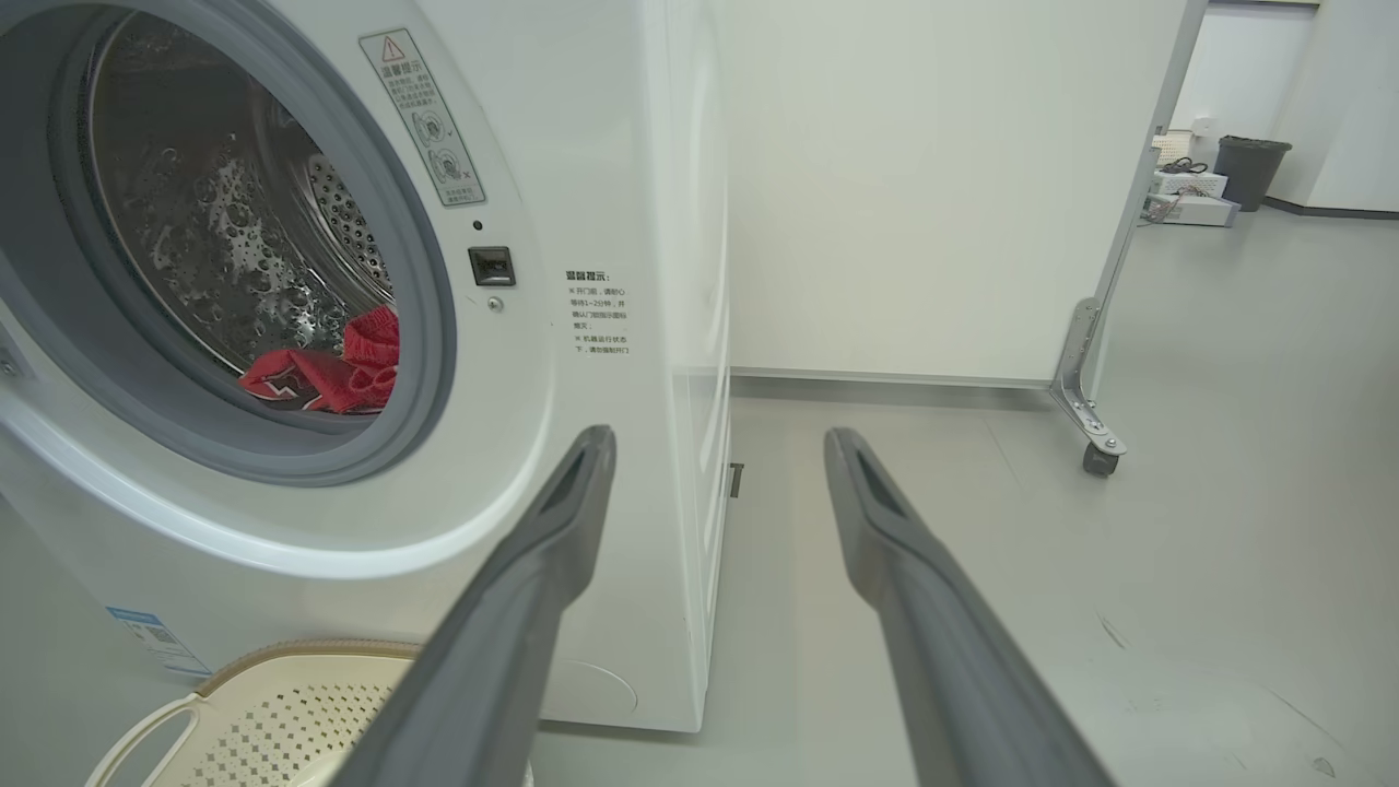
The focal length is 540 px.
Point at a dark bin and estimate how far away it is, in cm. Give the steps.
Pixel: (1250, 156)
Edge pixels: (1219, 151), (1271, 180)
Size in pixels = sqrt((1271 - 1219)**2 + (180 - 151)**2) = 60 px
Real size ~ 24.4 cm
Distance from the camera = focal length * real size / size in pixels = 540 * 24.4 / 60 = 219.6 cm
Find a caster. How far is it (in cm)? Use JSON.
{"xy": [1100, 462], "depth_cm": 76.0}
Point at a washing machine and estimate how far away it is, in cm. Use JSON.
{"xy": [298, 167], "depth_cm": 57.1}
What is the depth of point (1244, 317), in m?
1.22
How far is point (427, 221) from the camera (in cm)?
25.3
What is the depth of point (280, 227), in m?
0.57
